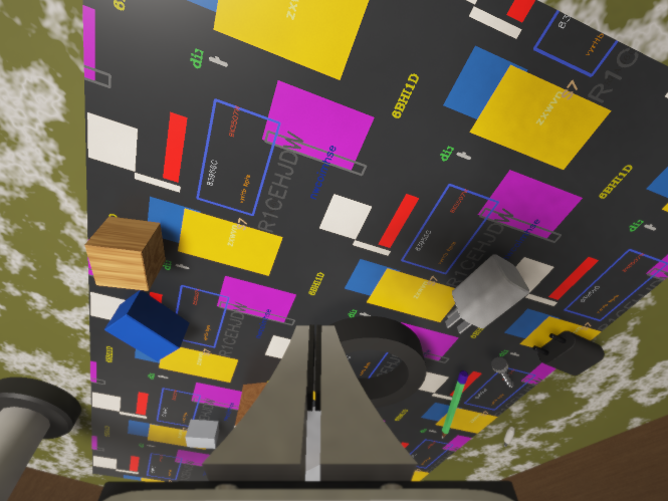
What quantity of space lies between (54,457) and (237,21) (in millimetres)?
578

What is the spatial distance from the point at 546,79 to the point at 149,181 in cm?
24.9

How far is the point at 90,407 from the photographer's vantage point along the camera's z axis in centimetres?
41.8

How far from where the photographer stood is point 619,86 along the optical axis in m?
0.218

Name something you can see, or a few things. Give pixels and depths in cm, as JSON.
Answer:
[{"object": "cube", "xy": [126, 253], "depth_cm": 24.3}, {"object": "plug", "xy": [570, 352], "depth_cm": 33.5}, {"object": "pencil", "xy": [454, 402], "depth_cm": 40.0}, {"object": "charger", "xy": [487, 293], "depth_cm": 27.4}, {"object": "block", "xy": [148, 325], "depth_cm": 29.7}, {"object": "bolt", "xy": [501, 367], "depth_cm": 35.7}]

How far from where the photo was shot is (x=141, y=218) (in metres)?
0.268

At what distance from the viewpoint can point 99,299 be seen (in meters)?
0.317

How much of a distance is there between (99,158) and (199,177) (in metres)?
0.062

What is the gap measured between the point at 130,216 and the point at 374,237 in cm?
17.4

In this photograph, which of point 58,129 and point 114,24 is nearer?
point 114,24

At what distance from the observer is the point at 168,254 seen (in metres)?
0.288

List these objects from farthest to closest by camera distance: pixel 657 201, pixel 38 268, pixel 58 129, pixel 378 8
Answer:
pixel 38 268 > pixel 657 201 > pixel 58 129 > pixel 378 8

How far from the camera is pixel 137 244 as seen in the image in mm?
248

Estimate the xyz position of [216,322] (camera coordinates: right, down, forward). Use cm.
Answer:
(-10.4, 6.4, 33.5)

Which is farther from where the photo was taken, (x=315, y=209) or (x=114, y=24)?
(x=315, y=209)

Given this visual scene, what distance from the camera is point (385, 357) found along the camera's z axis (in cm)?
36.6

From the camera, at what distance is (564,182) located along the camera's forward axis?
0.833 feet

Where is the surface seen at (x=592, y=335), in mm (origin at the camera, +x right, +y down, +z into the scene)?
(234, 78, 348)
